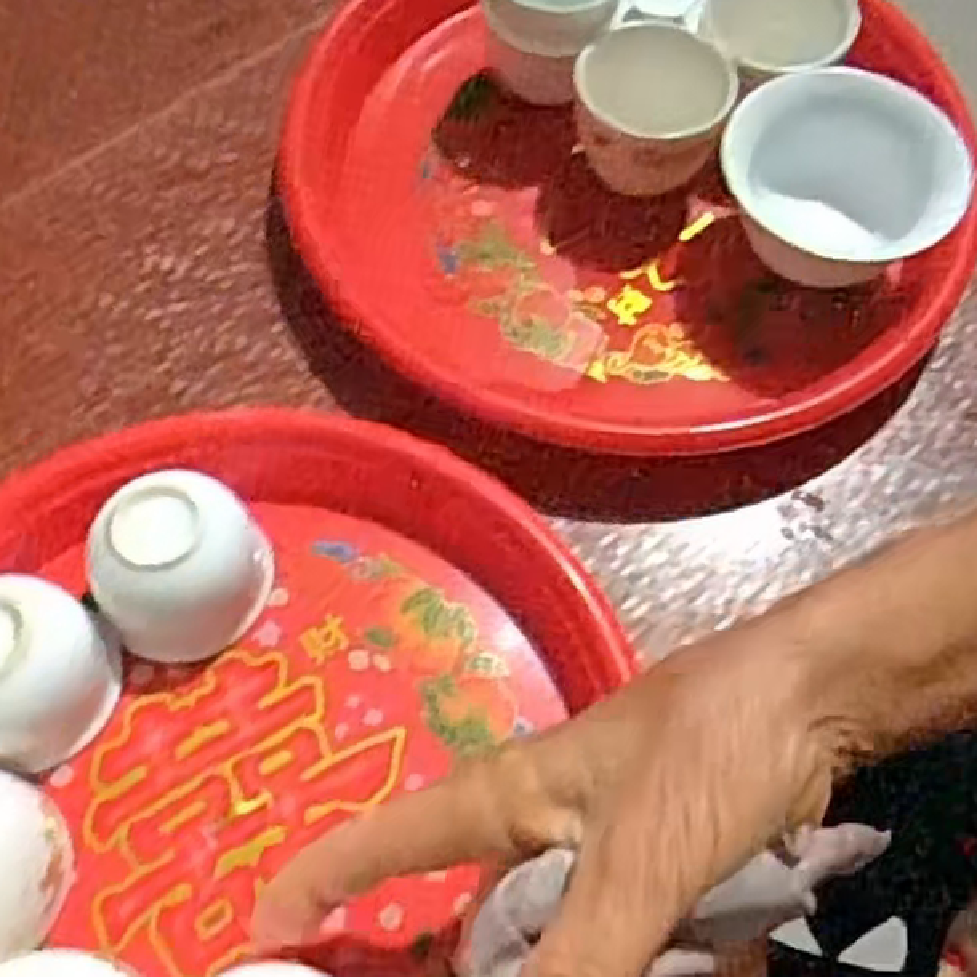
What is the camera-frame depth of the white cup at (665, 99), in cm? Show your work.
Edge pixels: (651, 22), (651, 198)
True size across the line of sight ≈ 6.6 cm
Size in the image = 198 − 22 = 176 px
Focal length ≈ 1220 px
Distance = focal length × true size ÷ size in the image = 1220 × 6.6 ÷ 176 = 45.8 cm
